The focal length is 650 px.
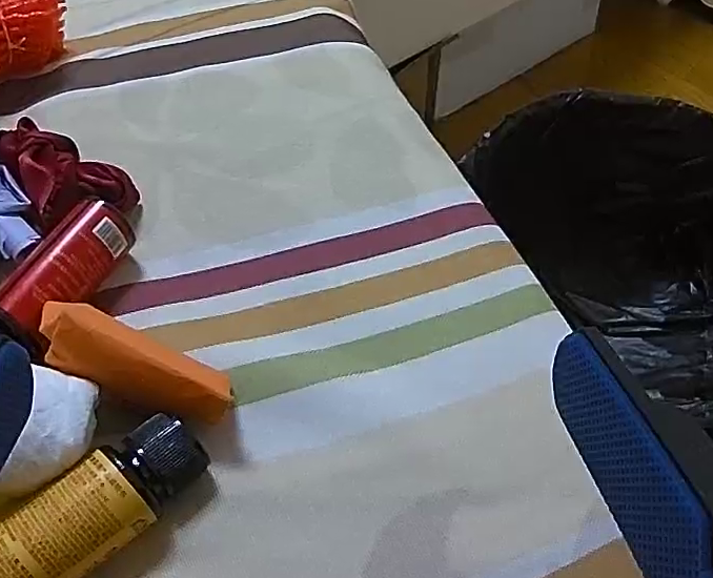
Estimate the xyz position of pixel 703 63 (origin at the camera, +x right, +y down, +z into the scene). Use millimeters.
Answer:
(923, -537, 1439)

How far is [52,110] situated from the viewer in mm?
259

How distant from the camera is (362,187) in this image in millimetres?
238

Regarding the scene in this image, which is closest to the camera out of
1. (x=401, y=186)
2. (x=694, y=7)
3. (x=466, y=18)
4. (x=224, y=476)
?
(x=224, y=476)

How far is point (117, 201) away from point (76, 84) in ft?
0.334

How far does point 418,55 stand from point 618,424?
977 millimetres

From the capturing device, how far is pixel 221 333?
0.194m

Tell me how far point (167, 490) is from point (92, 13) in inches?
11.42

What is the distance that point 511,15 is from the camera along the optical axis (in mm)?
1191

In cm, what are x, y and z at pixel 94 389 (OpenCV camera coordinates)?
(-6.6, 2.8, 15.5)

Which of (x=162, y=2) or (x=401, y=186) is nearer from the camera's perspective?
(x=401, y=186)

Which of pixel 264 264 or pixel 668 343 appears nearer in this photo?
pixel 264 264

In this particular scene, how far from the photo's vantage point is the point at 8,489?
0.134 metres

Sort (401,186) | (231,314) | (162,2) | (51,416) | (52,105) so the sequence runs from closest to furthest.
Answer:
(51,416) → (231,314) → (401,186) → (52,105) → (162,2)

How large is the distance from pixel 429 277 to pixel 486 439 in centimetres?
6.0

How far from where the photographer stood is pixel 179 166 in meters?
0.241

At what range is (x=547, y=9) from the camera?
128.1 cm

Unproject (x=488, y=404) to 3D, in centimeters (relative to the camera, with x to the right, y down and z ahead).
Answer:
(3.9, 3.4, 18.6)

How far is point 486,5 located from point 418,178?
94.2 cm

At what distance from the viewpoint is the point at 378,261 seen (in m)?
0.217

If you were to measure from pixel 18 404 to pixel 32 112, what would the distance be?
20.4 cm

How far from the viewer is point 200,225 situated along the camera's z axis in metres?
0.222

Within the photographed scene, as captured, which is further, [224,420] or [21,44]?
[21,44]
